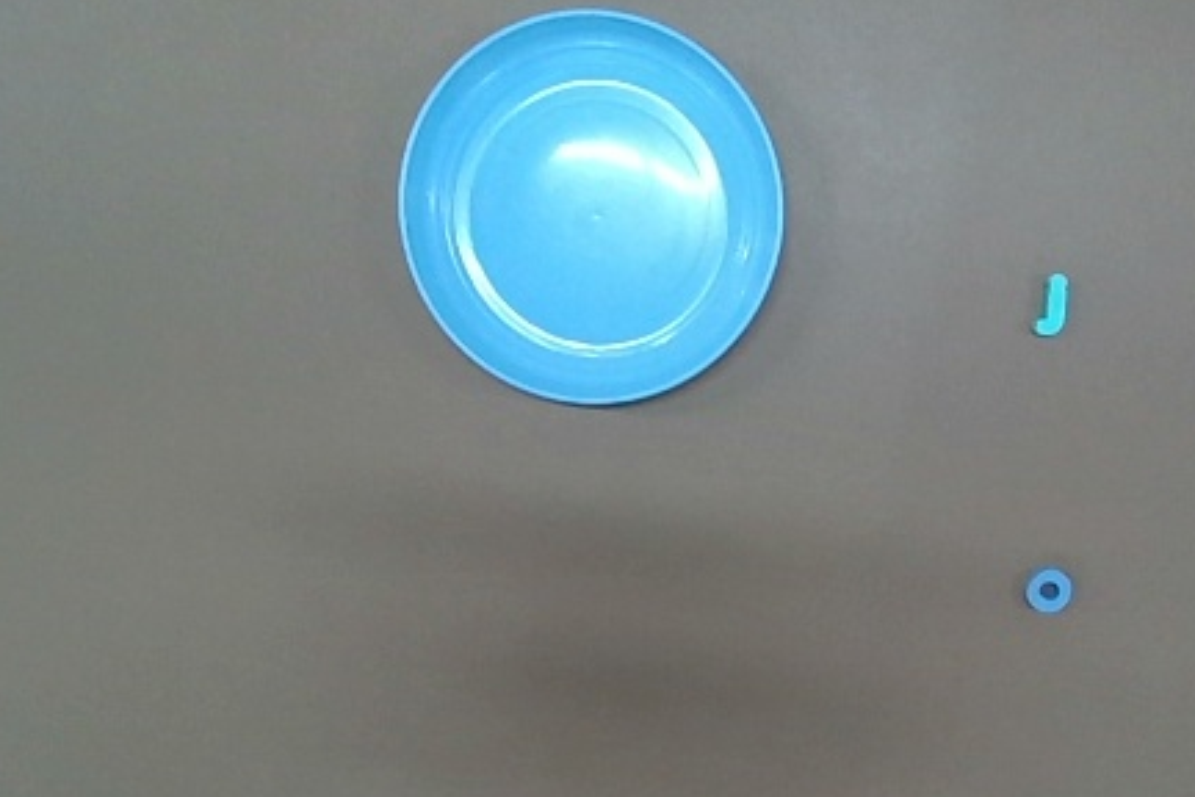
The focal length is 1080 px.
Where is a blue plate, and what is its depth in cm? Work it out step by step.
Pixel: (590, 164)
Edges: (590, 12), (590, 402)
Span in the image = 402 − 12 = 390 px
Physical span ≈ 19.8 cm
Distance from the camera = focal length × physical span ÷ span in the image = 1080 × 19.8 ÷ 390 = 54.8 cm
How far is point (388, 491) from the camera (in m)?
0.600
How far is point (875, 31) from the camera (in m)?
0.559
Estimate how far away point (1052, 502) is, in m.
0.599
